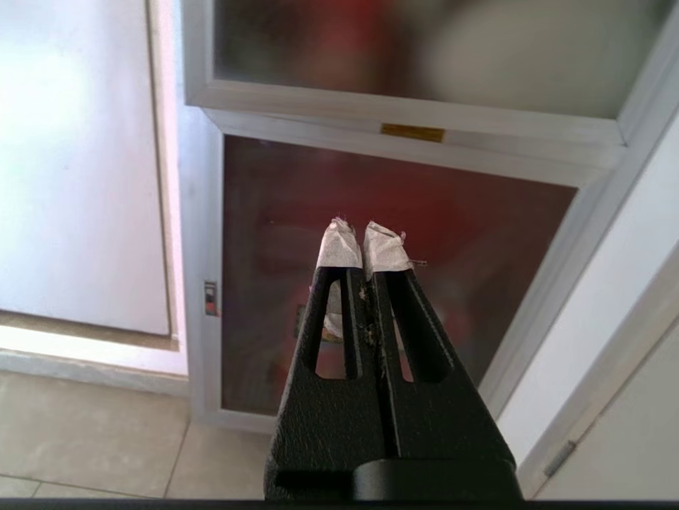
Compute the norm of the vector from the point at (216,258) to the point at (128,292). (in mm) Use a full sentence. Between the point at (216,258) and the point at (128,292), the distance is 496 mm.
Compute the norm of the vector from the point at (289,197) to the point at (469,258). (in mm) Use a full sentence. Between the point at (289,197) and the point at (469,258), the distance is 327 mm.
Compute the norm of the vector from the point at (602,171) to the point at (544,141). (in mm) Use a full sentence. Between the point at (602,171) and the point at (544,141), the distance is 106 mm.
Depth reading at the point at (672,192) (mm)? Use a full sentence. The camera sees the point at (672,192) at a depth of 631 mm.
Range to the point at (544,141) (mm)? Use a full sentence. The distance from the camera to the point at (544,141) is 667 mm.
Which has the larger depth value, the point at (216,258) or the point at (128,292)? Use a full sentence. Comparing the point at (128,292) and the point at (216,258), the more distant object is the point at (128,292).
